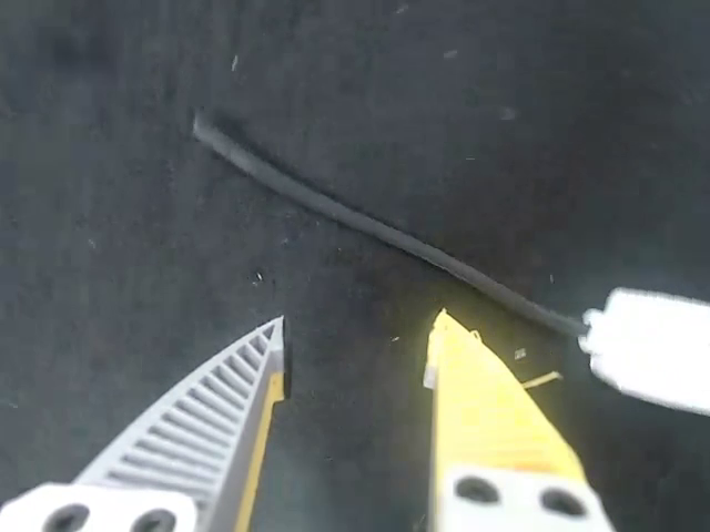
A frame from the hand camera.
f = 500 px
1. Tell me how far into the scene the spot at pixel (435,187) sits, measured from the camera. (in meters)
0.150 meters
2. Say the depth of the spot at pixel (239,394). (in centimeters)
10.0 centimeters
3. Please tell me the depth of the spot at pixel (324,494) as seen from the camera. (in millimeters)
161 millimeters
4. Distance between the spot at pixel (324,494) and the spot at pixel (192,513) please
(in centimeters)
10.3 centimeters
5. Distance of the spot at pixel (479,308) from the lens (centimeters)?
15.5 centimeters
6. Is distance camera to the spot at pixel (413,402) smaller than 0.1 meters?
No
